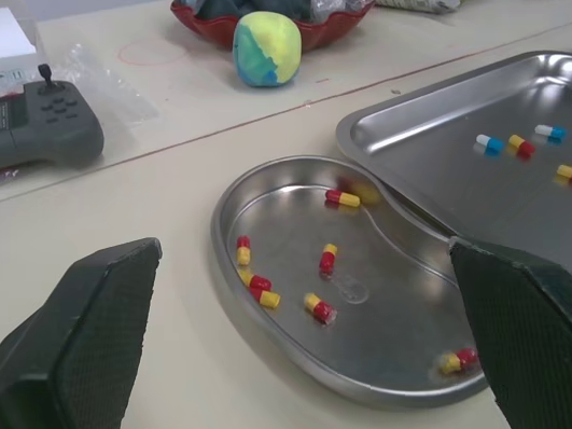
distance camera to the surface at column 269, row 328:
7in
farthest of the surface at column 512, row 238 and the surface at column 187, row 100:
The surface at column 187, row 100
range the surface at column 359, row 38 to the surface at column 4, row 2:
15in
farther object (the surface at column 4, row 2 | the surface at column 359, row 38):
The surface at column 359, row 38
